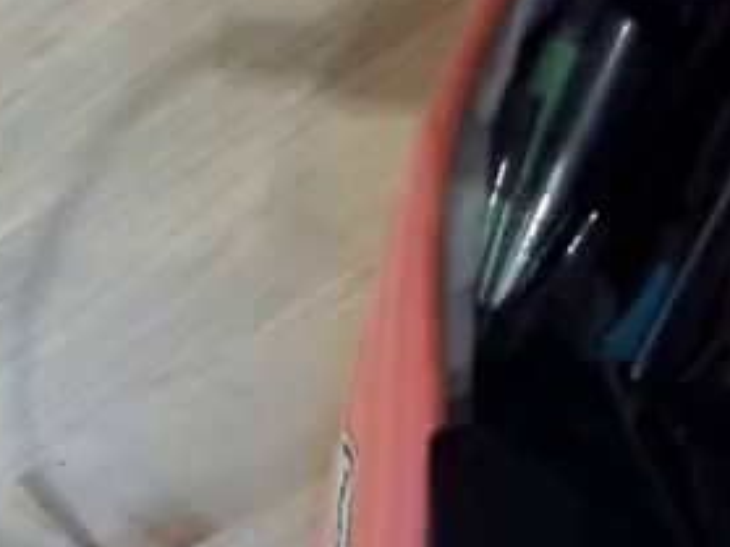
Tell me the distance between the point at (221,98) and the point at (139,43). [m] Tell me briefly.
Around 0.027 meters, point to point.
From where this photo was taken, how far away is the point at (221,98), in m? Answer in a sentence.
Its depth is about 0.272 meters.
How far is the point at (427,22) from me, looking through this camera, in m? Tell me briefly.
Close to 0.265 meters.
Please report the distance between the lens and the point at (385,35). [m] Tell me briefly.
Maybe 0.266 meters.
